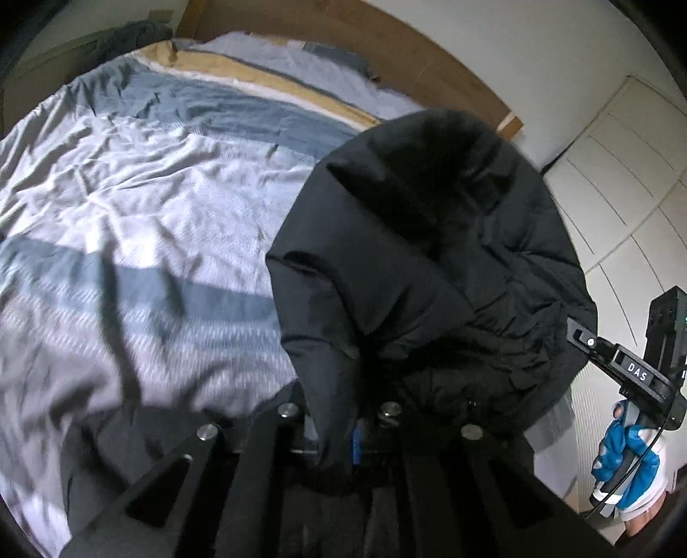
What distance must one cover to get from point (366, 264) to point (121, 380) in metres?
0.211

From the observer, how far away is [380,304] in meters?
0.097

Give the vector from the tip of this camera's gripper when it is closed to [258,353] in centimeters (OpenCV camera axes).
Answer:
(-7.6, 2.5, 10.3)

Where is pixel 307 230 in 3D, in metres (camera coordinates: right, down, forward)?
(-0.012, -0.023, 0.099)

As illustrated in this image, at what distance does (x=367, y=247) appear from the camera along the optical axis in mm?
98

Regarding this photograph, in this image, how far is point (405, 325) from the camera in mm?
101

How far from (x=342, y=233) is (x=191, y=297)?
0.196 metres

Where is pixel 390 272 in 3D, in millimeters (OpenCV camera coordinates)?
(19, -6, 98)

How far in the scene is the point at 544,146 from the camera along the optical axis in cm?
116.0

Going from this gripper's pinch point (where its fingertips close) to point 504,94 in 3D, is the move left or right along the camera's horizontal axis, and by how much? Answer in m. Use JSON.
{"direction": "right", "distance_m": 0.903}

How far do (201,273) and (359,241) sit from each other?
0.209 m

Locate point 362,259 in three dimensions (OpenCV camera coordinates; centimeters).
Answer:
(0.9, -1.1, 9.8)

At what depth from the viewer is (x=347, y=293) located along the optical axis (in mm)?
96

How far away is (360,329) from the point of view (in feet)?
0.317

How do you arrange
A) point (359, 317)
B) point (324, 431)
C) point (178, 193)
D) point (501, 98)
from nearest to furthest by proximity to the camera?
point (324, 431), point (359, 317), point (178, 193), point (501, 98)

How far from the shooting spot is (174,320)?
0.675ft

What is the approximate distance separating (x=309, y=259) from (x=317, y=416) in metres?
0.056

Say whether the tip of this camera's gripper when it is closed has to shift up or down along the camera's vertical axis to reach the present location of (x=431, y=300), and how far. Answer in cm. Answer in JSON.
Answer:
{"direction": "up", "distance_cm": 3.0}

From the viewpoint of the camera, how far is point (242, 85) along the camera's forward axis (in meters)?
0.559

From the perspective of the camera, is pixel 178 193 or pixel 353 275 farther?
pixel 178 193

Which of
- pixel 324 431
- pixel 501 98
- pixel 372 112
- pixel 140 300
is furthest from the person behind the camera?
pixel 501 98

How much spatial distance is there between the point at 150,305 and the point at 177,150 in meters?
0.272

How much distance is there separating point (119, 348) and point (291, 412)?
19.6cm

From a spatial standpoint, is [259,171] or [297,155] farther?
[297,155]

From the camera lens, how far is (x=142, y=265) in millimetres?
211

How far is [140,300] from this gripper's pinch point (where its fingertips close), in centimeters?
19.7

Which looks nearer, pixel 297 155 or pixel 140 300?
pixel 140 300
